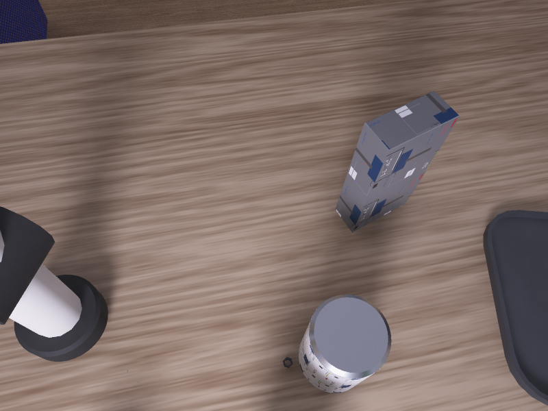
> Say the depth of the can seen at (344,343). No need to be exact. Write numbers in words.
fifteen inches
> What's the distance between the surface at (103,56) and the box seen at (393,158)? No need to be exact. Write numbers in words.
twenty inches
> How far from the camera would you say the surface at (61,333) is? No need to be exact. Write numbers in words.
seventeen inches
> Is it the box seen at (393,158) or the surface at (384,296) that's closer to the camera?
the box seen at (393,158)
> Tell me which of the surface at (103,56) and the surface at (302,399) sits nearer to the lens.
the surface at (302,399)
